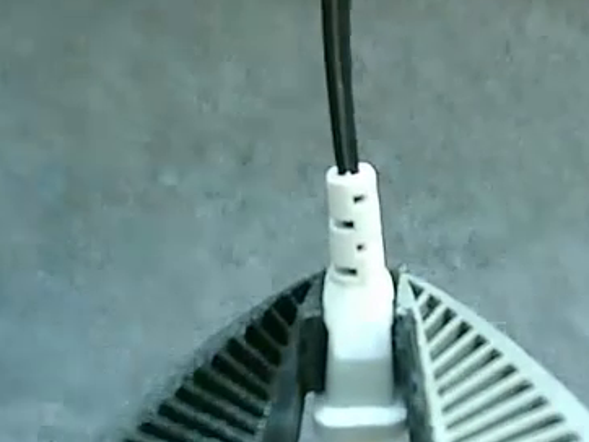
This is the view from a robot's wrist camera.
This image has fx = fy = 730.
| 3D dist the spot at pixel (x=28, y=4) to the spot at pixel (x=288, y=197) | 15.1 centimeters |
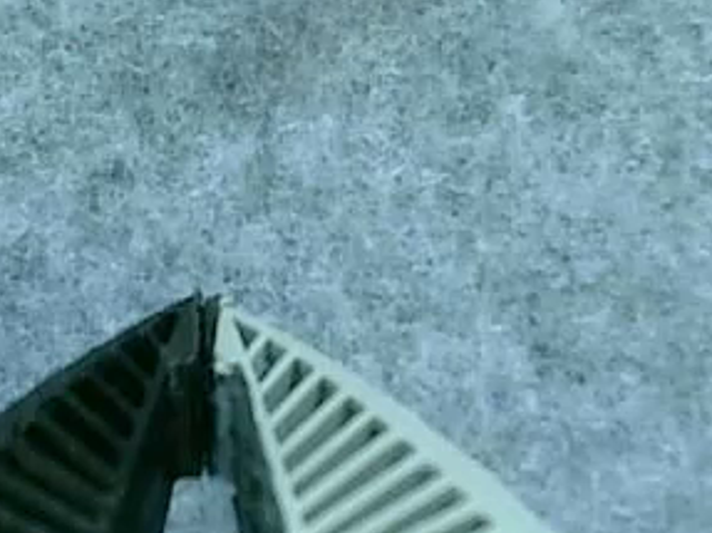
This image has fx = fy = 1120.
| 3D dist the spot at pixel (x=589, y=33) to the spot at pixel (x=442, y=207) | 2.7 centimeters |
